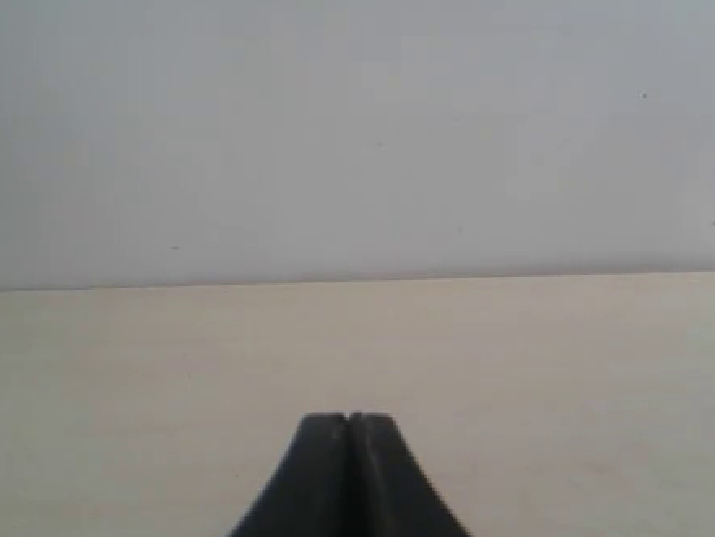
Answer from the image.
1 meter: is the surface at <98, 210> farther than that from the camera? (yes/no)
no
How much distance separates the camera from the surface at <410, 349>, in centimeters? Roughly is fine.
61 centimeters
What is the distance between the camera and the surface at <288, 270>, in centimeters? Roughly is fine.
73 centimeters
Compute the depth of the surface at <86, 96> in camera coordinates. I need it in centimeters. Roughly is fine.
64 centimeters
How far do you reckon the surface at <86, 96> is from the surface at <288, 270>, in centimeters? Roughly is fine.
23 centimeters
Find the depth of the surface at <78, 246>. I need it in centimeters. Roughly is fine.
70 centimeters
